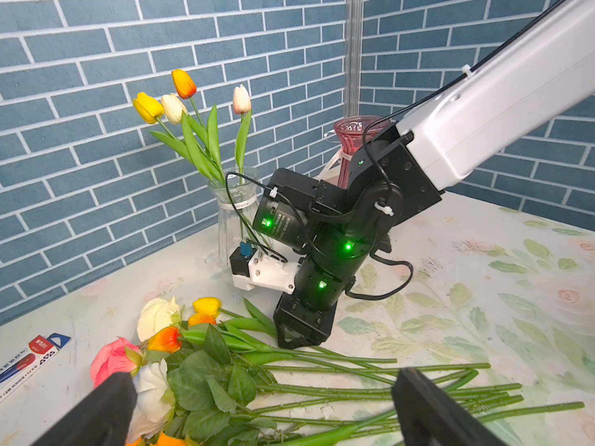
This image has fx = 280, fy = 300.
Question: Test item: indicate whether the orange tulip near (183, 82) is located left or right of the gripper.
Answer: left

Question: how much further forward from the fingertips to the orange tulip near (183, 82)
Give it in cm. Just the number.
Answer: 41.9

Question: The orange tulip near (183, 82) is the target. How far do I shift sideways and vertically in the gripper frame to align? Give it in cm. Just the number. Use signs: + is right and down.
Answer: (-12.7, -6.9)

